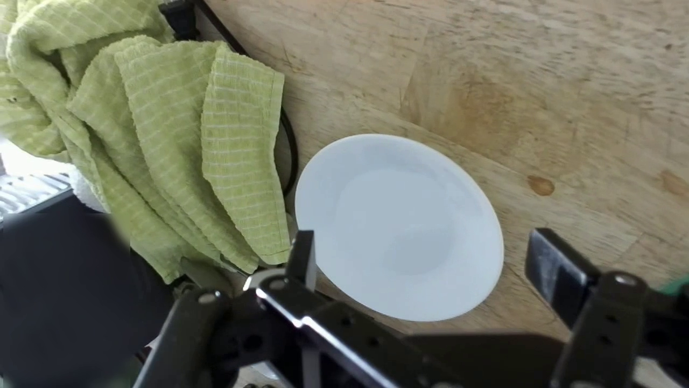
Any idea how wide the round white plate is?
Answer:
6.7 in
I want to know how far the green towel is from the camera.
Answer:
13.0 in
